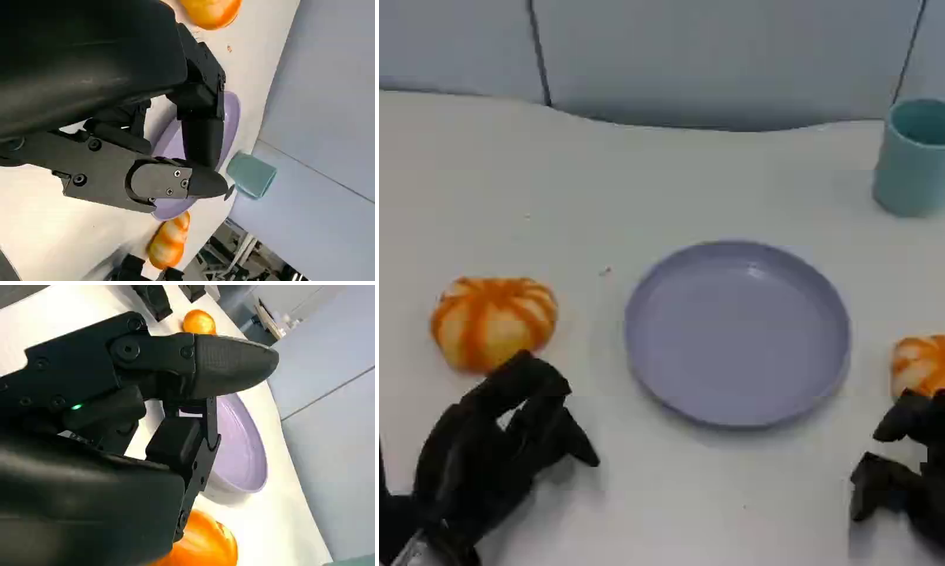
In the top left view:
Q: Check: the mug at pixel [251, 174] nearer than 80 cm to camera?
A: yes
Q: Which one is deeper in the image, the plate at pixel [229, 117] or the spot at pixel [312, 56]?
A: spot at pixel [312, 56]
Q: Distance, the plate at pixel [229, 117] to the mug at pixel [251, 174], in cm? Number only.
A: 19.6
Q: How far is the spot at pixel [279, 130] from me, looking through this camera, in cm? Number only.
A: 56.4
